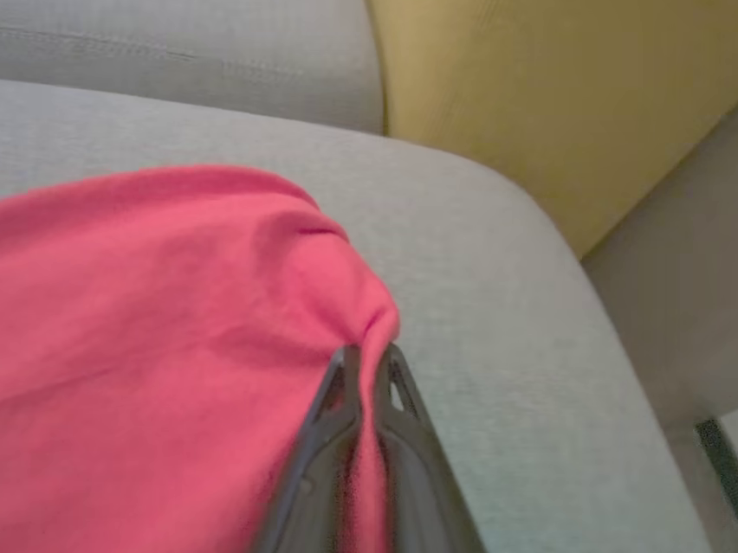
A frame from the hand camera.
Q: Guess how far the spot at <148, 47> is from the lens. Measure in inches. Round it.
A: approximately 15 inches
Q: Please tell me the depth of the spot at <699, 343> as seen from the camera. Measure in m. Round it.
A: approximately 0.45 metres
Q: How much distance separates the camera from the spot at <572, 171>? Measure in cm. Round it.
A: approximately 45 centimetres
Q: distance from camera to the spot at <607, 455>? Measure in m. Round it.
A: approximately 0.21 metres
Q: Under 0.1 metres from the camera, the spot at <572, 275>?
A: no
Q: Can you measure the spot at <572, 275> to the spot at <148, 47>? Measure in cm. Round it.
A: approximately 40 centimetres
